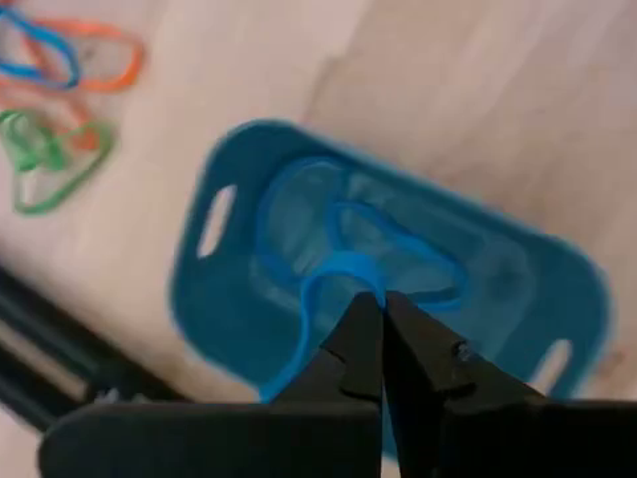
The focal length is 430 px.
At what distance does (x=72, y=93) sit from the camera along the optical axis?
9.62 inches

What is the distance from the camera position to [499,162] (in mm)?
191

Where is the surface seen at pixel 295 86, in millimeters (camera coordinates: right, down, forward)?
(-11, -74, 210)

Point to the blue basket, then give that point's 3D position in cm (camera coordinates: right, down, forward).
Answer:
[195,306], at (-5.3, 2.9, 19.0)

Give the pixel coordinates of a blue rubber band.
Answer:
[323,282]

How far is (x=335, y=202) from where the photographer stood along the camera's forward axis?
21.2cm

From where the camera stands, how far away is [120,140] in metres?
0.243

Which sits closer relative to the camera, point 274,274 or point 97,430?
point 97,430

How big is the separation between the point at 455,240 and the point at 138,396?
0.195 metres

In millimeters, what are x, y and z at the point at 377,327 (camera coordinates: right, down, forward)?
(11, 17, 82)

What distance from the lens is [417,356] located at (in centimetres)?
7.0

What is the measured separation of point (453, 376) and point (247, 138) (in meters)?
0.126

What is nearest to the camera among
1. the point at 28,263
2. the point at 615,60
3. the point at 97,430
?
the point at 97,430

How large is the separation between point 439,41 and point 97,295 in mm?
239

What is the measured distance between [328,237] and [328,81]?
0.075 metres

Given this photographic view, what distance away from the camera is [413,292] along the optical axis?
0.687 ft

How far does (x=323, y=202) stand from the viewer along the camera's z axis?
0.214 meters

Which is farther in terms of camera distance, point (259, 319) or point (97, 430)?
point (259, 319)

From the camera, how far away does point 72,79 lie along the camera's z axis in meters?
0.240
